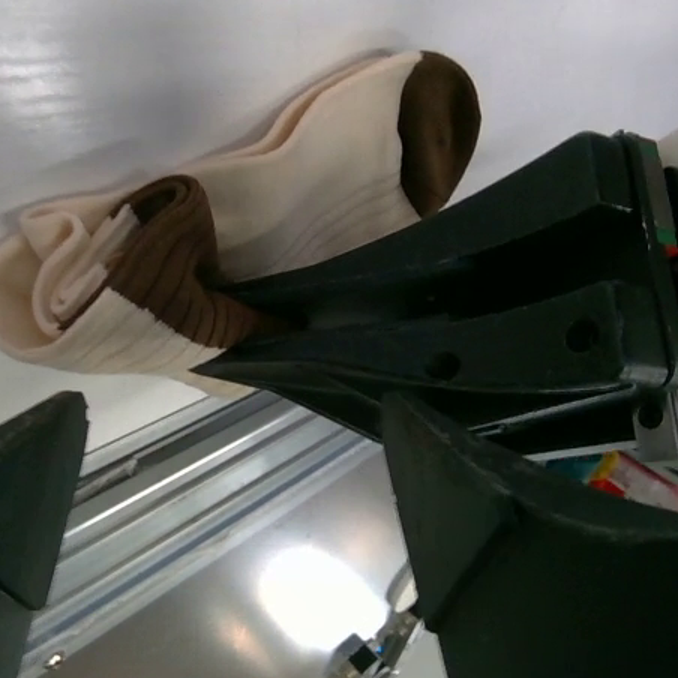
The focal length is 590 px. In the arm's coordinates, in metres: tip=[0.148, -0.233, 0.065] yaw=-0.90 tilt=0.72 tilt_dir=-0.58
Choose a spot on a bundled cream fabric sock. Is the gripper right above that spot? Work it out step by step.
Bundled cream fabric sock: pixel (107, 279)
Spot straight below the gripper: (175, 349)
Error right in the image ≈ -0.014 m
Error up in the image ≈ 0.026 m
Image right, in the arm's axes = (cos(yaw), sin(yaw)) = (cos(-0.90), sin(-0.90)) = (0.622, -0.783)
Image up, in the arm's axes = (-sin(yaw), cos(yaw)) = (0.783, 0.622)
Move = error right × image right + error up × image up = -0.014 × (0.622, -0.783) + 0.026 × (0.783, 0.622) = (0.012, 0.027) m
New position = tip + move = (0.148, -0.233) + (0.012, 0.027) = (0.160, -0.206) m
Length of the move = √(0.012² + 0.027²) = 0.030 m
Lined up (within 0.02 m)? 0.030 ≥ 0.02, so no
